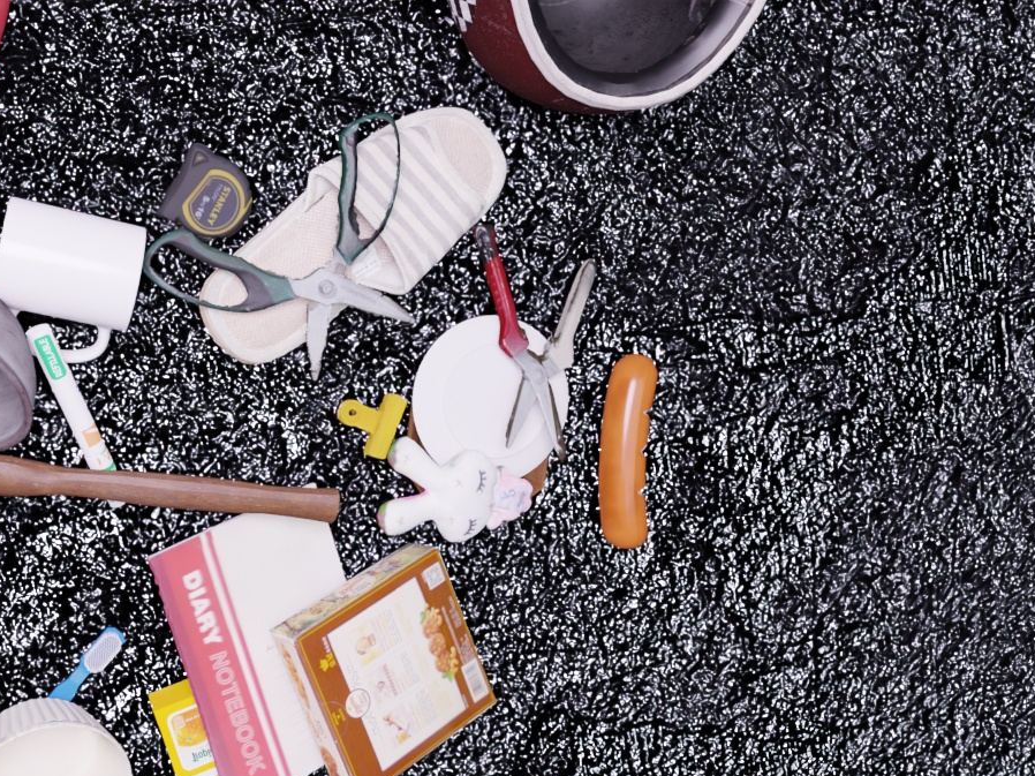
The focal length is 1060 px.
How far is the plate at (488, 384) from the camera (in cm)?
83.8
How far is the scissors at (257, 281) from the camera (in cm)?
76.5
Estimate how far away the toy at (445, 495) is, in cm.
81.9
